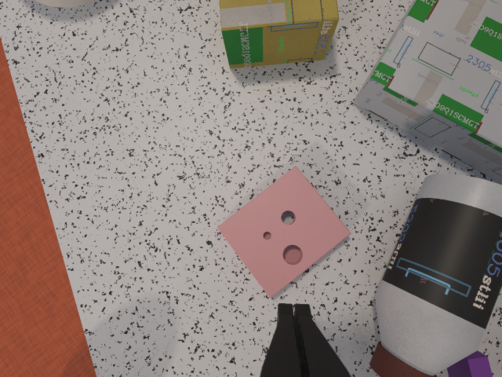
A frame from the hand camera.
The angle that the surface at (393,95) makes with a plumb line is 1°.
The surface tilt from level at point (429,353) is 30°.
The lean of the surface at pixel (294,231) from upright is 90°.
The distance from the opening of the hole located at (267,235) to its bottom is 5 millimetres.
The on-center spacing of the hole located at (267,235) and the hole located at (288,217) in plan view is 18 millimetres.
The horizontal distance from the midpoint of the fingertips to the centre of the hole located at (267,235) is 37 millimetres.
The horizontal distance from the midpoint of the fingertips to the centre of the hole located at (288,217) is 47 millimetres.
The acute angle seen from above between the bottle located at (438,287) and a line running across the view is 65°.
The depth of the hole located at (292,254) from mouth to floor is 10 millimetres.
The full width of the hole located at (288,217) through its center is 9 millimetres.
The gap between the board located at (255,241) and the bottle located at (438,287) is 26 millimetres.
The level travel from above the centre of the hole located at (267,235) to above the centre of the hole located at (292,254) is 20 millimetres.
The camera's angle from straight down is 7°.
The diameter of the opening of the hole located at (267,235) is 5 millimetres.
